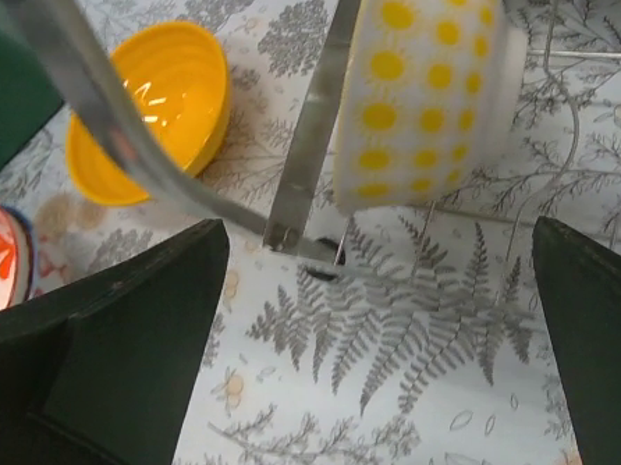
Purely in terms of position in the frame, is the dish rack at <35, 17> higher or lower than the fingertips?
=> higher
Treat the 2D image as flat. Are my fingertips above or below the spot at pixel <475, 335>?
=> above
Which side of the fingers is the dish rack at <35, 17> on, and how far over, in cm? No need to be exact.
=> left 9
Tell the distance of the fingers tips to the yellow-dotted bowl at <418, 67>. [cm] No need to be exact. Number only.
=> 5
